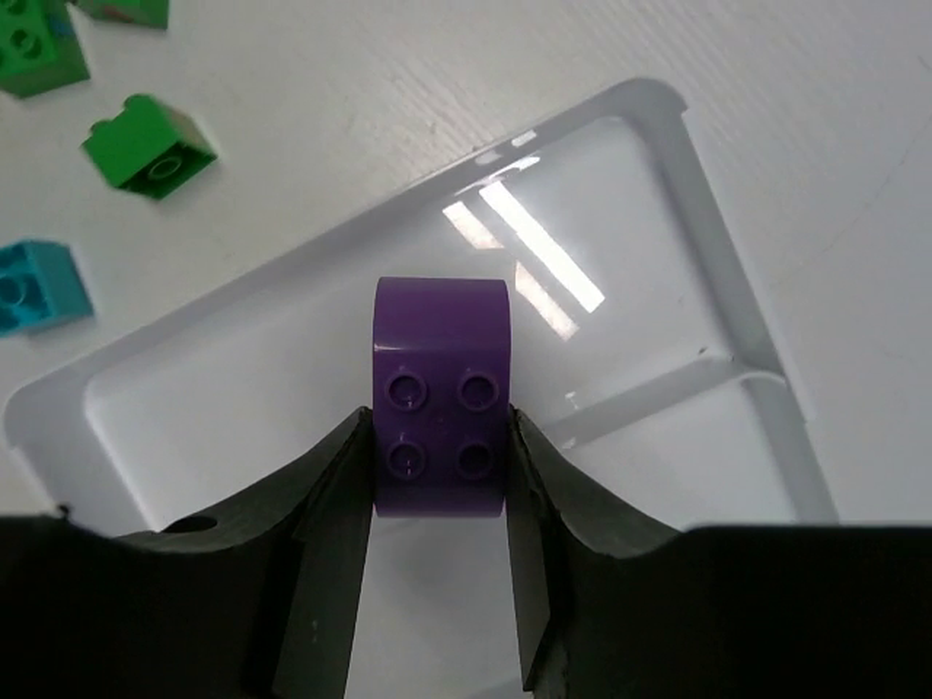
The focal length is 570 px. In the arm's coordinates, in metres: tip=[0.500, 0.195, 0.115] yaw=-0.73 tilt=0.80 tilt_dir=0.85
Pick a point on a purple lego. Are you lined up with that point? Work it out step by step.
Purple lego: at (441, 331)
Going straight down, the gripper lands at: (442, 421)
Gap right in the image ≈ 0.001 m
Gap up in the image ≈ 0.025 m
Image right, in the arm's axes = (cos(yaw), sin(yaw)) = (cos(-0.73), sin(-0.73)) = (0.745, -0.667)
Image up, in the arm's axes = (-sin(yaw), cos(yaw)) = (0.667, 0.745)
Move = gap right × image right + gap up × image up = 0.001 × (0.745, -0.667) + 0.025 × (0.667, 0.745) = (0.017, 0.018) m
Target = tip + move = (0.500, 0.195) + (0.017, 0.018) = (0.517, 0.213) m
Length of the move = √(0.017² + 0.018²) = 0.025 m
Lined up (within 0.02 m)? 0.025 ≥ 0.02, so no
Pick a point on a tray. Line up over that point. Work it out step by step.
Tray: at (648, 372)
Going straight down, the gripper lands at: (442, 421)
Gap right in the image ≈ 0.081 m
Gap up in the image ≈ 0.004 m
Image right, in the arm's axes = (cos(yaw), sin(yaw)) = (cos(-0.73), sin(-0.73)) = (0.745, -0.667)
Image up, in the arm's axes = (-sin(yaw), cos(yaw)) = (0.667, 0.745)
Move = gap right × image right + gap up × image up = 0.081 × (0.745, -0.667) + 0.004 × (0.667, 0.745) = (0.063, -0.051) m
Target = tip + move = (0.500, 0.195) + (0.063, -0.051) = (0.563, 0.144) m
Length of the move = √(0.063² + (-0.051)²) = 0.081 m
Lined up to begin with (within 0.02 m)? 0.081 ≥ 0.02, so no
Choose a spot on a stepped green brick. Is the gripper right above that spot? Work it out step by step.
Stepped green brick: at (147, 152)
Going straight down, the gripper lands at: (442, 421)
Gap right in the image ≈ -0.109 m
Gap up in the image ≈ 0.085 m
Image right, in the arm's axes = (cos(yaw), sin(yaw)) = (cos(-0.73), sin(-0.73)) = (0.745, -0.667)
Image up, in the arm's axes = (-sin(yaw), cos(yaw)) = (0.667, 0.745)
Move = gap right × image right + gap up × image up = -0.109 × (0.745, -0.667) + 0.085 × (0.667, 0.745) = (-0.025, 0.136) m
Target = tip + move = (0.500, 0.195) + (-0.025, 0.136) = (0.475, 0.331) m
Length of the move = √((-0.025)² + 0.136²) = 0.138 m
Lined up (within 0.02 m)? 0.138 ≥ 0.02, so no
